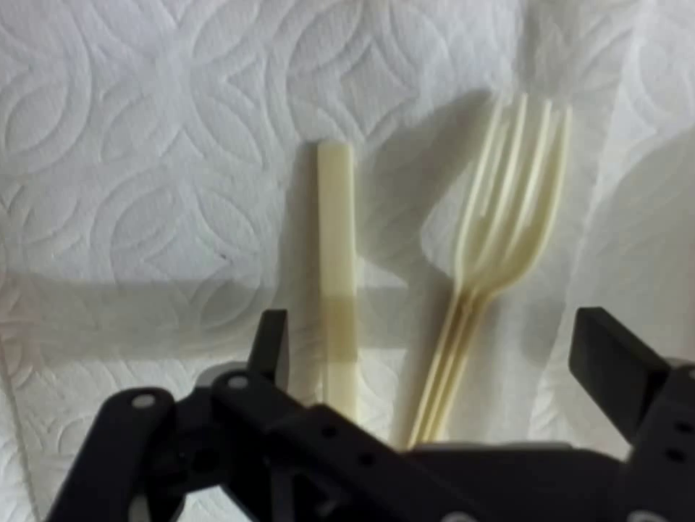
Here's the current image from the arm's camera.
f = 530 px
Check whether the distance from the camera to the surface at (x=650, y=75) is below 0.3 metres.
yep

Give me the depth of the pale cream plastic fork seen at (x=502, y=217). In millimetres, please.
approx. 158 millimetres

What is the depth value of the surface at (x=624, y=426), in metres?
approx. 0.135 metres

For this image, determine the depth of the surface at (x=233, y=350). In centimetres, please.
approx. 17.6 centimetres

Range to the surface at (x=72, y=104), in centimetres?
approx. 14.8 centimetres

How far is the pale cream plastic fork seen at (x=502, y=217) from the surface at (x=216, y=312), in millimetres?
approx. 94 millimetres

